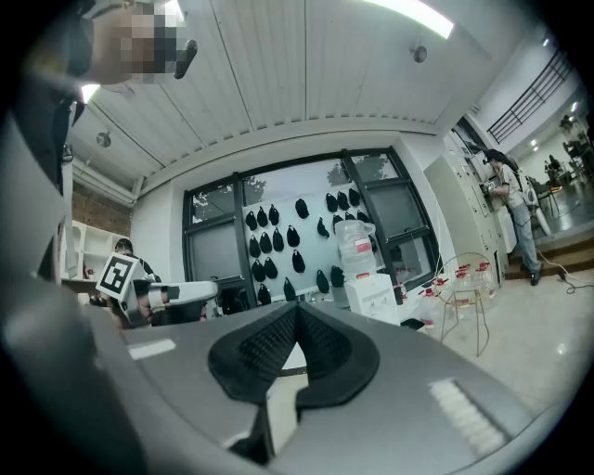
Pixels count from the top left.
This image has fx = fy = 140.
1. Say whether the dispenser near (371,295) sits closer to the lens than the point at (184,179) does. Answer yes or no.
Yes
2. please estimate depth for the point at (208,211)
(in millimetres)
1931 mm
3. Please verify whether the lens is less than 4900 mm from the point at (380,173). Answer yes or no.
Yes
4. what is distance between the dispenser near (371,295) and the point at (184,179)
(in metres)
2.769 m
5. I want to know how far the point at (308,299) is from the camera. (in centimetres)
162.6 cm
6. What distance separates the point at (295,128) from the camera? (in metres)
1.701 m
